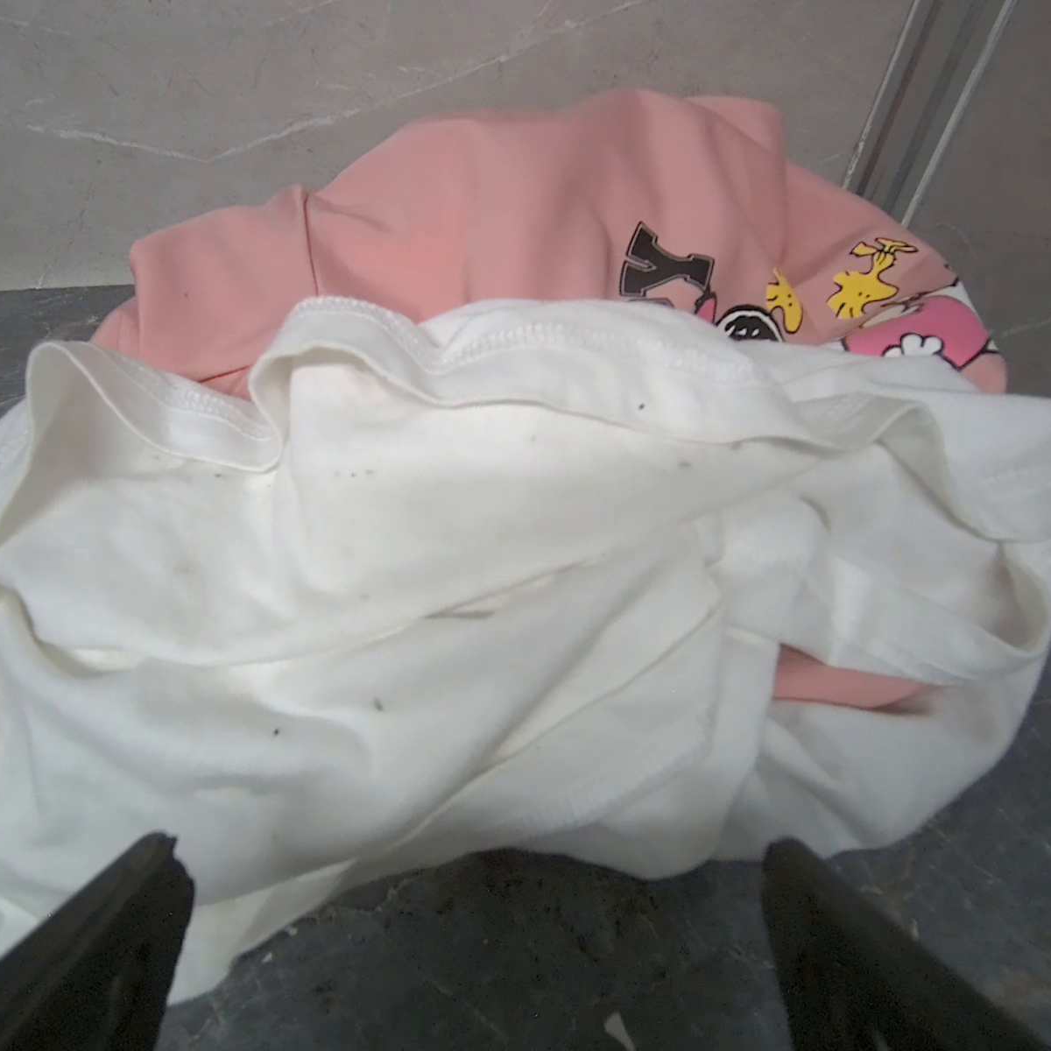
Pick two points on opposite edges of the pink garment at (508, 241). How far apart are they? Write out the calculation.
Actual size ≈ 30.7 cm
Opposite edges: (136, 243), (916, 239)
Apparent size = √((916 - 136)² + (243 - 239)²) = 780 px
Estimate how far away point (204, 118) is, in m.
0.360
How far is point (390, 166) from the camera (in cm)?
21.7
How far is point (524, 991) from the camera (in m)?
0.146
